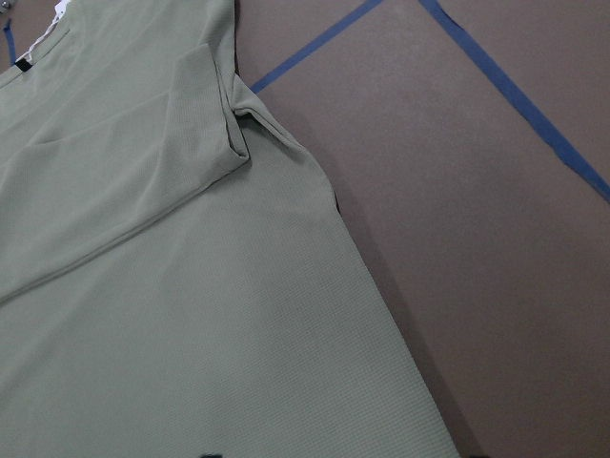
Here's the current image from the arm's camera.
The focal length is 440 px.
**Question:** Which object, pixel <518, 335> or pixel <330, 154>, has more distance to the camera? Reply in plain English.
**Answer:** I think pixel <330, 154>.

**Question:** Which is the closer of the two, pixel <355, 123> or pixel <138, 152>? Reply in plain English.
**Answer:** Pretty sure it's pixel <355, 123>.

**Question:** What's the camera's distance to pixel <265, 116>? Reply in plain English.
**Answer:** Somewhere near 0.338 m.

**Question:** Find the distance between pixel <219, 176> and the camera. Reply in plain English.
**Answer:** The camera is 0.350 m from pixel <219, 176>.

